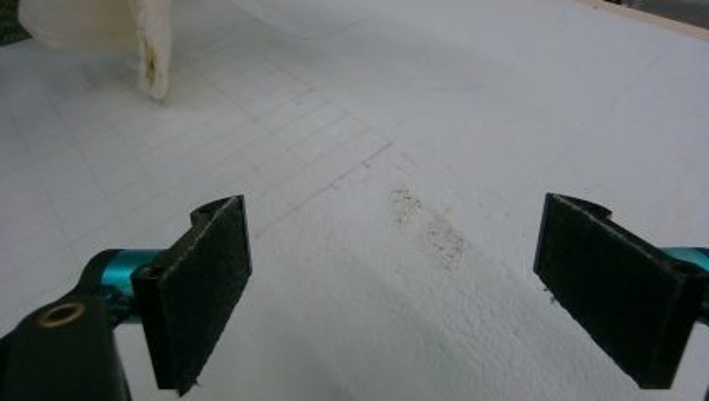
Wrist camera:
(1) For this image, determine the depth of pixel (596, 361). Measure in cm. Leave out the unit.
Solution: 13.6
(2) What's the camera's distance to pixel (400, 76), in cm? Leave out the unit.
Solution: 26.2
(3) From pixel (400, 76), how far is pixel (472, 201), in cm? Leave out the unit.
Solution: 12.1
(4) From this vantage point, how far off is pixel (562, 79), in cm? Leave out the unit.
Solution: 25.2
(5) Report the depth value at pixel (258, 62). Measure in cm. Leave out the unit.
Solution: 28.2
